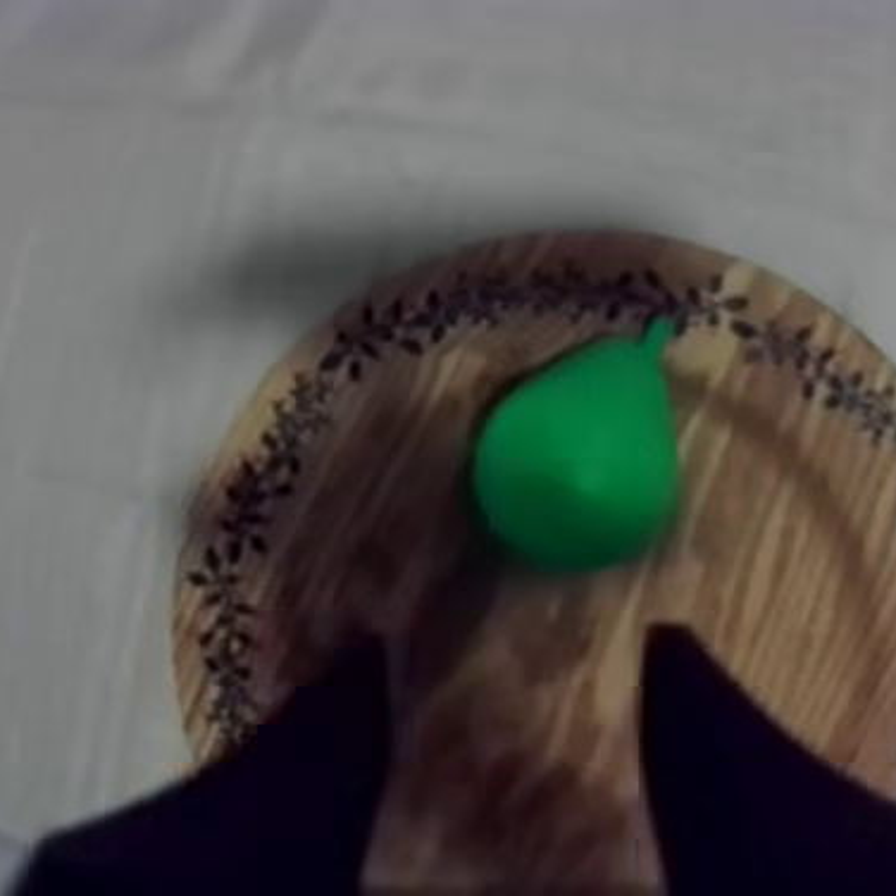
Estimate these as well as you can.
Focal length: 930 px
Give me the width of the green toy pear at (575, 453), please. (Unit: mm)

67 millimeters

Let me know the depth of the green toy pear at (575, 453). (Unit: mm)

280 millimeters

